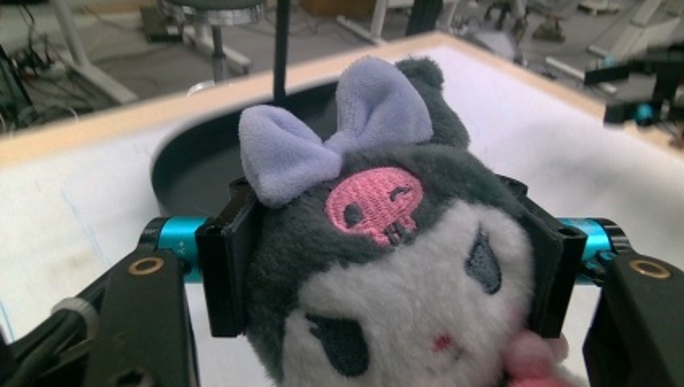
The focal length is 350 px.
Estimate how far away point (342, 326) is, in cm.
7.2
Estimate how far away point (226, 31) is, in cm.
204.3
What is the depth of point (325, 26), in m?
2.384
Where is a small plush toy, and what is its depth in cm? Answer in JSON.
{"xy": [391, 291], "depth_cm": 7.1}
